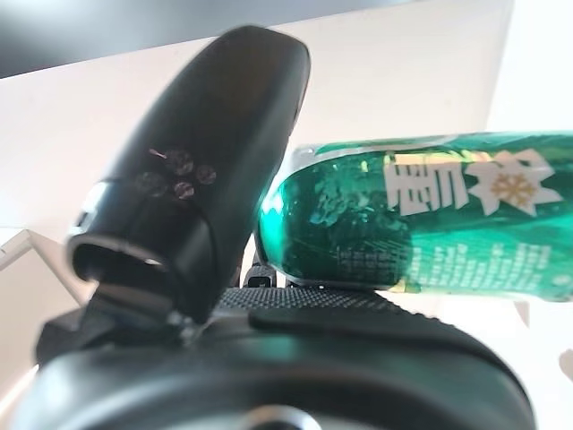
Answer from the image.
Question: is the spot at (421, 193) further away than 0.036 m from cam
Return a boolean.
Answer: True

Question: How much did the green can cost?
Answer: I can't tell the can's price from this photo.

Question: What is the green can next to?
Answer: The green can is next to the black gripper finger.

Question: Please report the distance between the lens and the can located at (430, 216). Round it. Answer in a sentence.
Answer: The distance from the camera to the can located at (430, 216) is 0.09 m.

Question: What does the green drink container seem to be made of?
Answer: It seems to be made of shiny metal, probably aluminium.

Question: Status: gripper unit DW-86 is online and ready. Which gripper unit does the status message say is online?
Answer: The status message says unit DW-86 is online.

